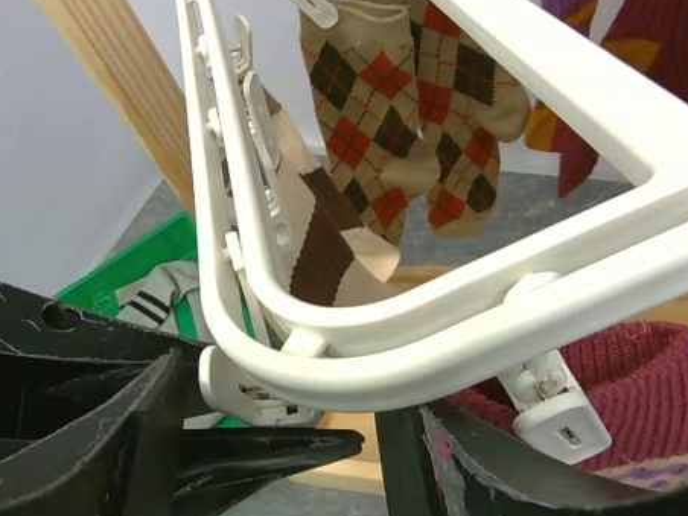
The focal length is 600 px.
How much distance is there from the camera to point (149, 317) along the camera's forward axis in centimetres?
78.3

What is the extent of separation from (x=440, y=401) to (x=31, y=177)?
0.908 meters

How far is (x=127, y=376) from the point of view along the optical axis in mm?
147

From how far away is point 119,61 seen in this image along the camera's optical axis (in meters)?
0.322

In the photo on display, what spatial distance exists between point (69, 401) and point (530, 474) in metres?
0.126

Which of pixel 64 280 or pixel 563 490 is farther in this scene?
pixel 64 280

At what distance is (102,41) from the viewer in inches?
12.18

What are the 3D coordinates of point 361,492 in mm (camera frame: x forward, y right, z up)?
(570, 16, -227)

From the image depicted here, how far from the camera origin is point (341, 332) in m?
0.113

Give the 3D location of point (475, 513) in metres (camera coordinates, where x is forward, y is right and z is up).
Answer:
(0.071, 0.015, -0.030)

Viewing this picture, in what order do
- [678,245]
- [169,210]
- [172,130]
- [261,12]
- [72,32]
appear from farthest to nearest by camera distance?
[169,210]
[261,12]
[172,130]
[72,32]
[678,245]

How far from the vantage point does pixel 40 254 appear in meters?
0.893

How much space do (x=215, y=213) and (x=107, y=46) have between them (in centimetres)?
20.4

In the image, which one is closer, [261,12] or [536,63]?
[536,63]

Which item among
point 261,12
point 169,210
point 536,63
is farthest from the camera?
point 169,210

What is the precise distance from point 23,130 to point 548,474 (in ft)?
3.058

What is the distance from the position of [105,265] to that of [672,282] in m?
0.810

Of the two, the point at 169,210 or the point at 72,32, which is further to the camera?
the point at 169,210

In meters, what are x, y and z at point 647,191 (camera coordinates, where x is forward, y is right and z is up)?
(0.106, 0.051, 0.011)

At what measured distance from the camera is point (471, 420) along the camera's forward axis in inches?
3.93

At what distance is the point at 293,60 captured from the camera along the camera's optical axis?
0.811m

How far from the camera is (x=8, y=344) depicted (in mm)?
129

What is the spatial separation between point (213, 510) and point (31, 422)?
0.059m
